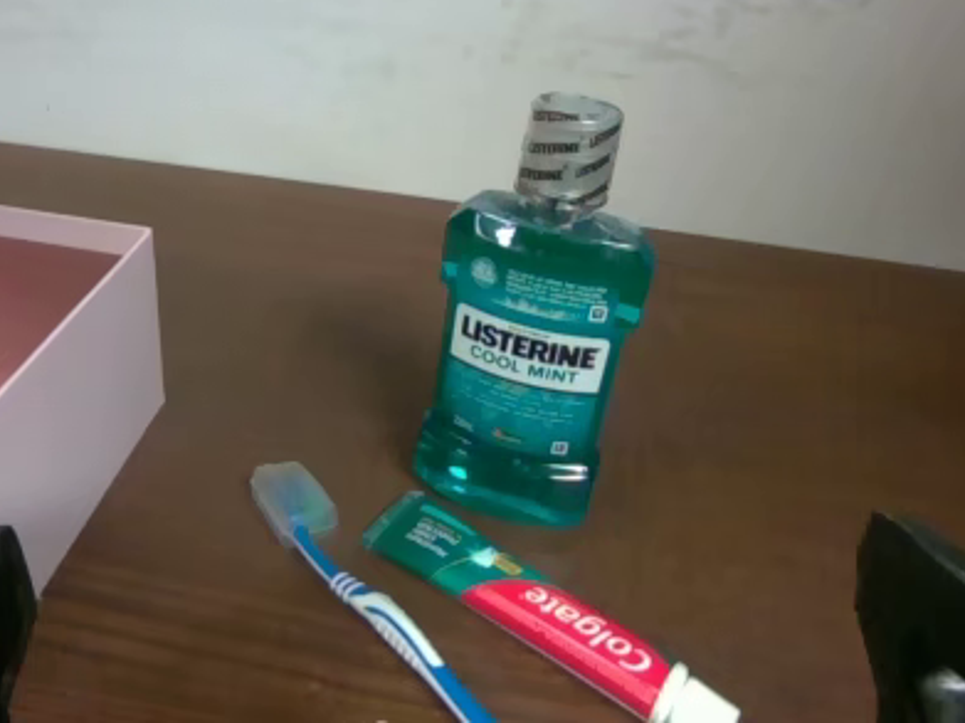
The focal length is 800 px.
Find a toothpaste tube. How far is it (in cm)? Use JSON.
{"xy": [418, 536], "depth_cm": 31.2}
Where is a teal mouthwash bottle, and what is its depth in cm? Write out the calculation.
Pixel: (546, 257)
Edges: (445, 279), (631, 330)
Size in the image = sqrt((631 - 445)**2 + (330 - 279)**2) = 193 px
True size ~ 7.0 cm
Distance = focal length * true size / size in the image = 800 * 7.0 / 193 = 29.0 cm
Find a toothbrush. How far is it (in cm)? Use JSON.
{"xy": [287, 492], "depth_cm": 32.8}
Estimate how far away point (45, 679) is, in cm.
25.7
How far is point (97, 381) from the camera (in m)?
0.308
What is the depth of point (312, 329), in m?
0.454
